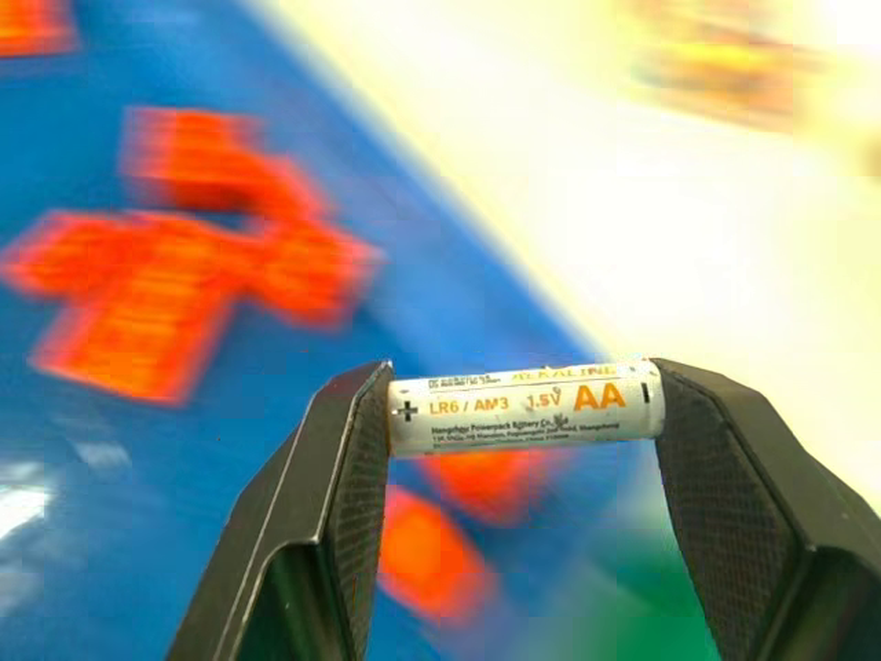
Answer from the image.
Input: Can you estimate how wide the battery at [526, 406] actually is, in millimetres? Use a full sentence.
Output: To fit around the battery at [526, 406], the fingers should spread 13mm.
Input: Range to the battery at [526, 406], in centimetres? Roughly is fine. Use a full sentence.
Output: The distance between the lens and the battery at [526, 406] is 9cm.
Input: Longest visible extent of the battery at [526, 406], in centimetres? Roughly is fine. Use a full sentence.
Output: The physical length of the battery at [526, 406] comes to roughly 5cm.
